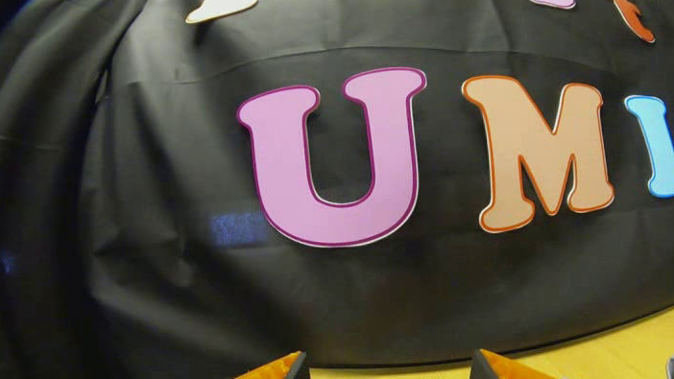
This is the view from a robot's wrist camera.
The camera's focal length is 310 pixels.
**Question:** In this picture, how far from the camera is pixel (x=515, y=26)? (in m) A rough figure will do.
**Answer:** Roughly 0.48 m from the viewpoint.

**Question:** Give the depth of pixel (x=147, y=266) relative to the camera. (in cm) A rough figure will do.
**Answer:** Depth: 49 cm.

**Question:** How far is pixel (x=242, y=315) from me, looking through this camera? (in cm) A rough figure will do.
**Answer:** Close to 49 cm.

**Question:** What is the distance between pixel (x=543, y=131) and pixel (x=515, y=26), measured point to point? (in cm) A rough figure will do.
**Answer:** Close to 28 cm.

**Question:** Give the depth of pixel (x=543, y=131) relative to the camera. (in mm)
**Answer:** Its depth is about 454 mm.

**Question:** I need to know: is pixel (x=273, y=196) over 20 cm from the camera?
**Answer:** Yes

